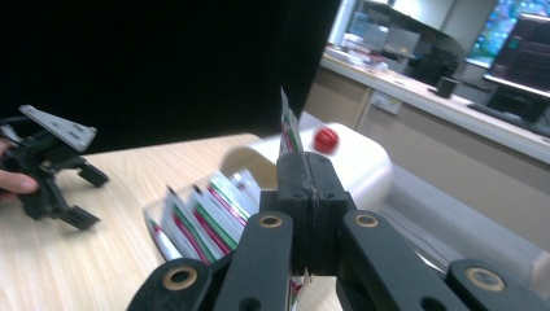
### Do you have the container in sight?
Yep.

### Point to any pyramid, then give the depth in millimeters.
Not visible.

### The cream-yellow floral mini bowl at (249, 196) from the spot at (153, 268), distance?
No cream-yellow floral mini bowl in this image.

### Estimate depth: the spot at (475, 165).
Roughly 1311 mm.

